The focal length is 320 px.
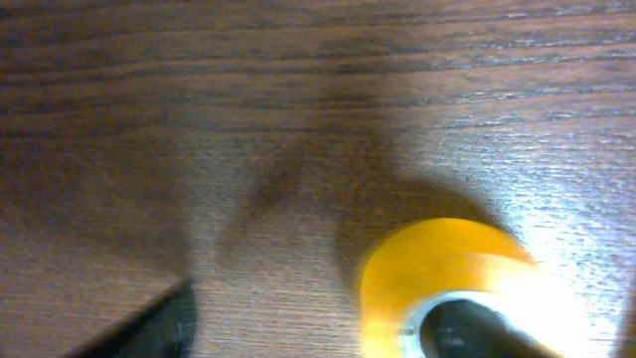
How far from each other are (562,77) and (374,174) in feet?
0.166

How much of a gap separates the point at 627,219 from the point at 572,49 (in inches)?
1.91

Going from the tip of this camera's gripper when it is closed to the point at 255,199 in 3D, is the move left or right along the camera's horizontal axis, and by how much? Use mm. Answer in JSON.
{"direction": "left", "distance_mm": 17}

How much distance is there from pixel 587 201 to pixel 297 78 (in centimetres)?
8.3

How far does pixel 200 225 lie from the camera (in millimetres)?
99

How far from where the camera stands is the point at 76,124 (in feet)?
0.303

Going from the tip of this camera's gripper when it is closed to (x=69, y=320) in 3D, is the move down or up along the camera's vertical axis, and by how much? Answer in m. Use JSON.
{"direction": "down", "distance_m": 0.018}

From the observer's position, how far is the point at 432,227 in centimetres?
8.8

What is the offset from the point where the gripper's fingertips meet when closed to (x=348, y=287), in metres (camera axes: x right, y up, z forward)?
(0.011, 0.000, 0.006)

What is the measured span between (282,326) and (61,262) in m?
0.079

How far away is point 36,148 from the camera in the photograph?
0.315ft

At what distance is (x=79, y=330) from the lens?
0.118 m

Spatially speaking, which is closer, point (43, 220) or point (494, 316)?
point (494, 316)

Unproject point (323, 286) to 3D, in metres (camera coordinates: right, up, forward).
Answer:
(0.003, -0.034, 0.102)

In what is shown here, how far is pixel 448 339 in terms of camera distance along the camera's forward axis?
0.250 feet

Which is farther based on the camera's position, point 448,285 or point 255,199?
point 255,199

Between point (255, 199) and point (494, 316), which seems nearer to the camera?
point (494, 316)

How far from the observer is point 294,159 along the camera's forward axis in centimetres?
8.9

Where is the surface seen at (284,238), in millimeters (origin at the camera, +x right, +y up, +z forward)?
(-9, -18, 98)

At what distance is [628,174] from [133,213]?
0.455 ft

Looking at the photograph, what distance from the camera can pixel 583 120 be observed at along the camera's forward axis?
0.259 feet

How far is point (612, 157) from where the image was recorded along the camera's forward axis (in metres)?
0.081

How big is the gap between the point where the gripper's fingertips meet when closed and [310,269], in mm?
8

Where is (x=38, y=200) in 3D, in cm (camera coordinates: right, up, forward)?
(-8.9, -0.7, 10.2)
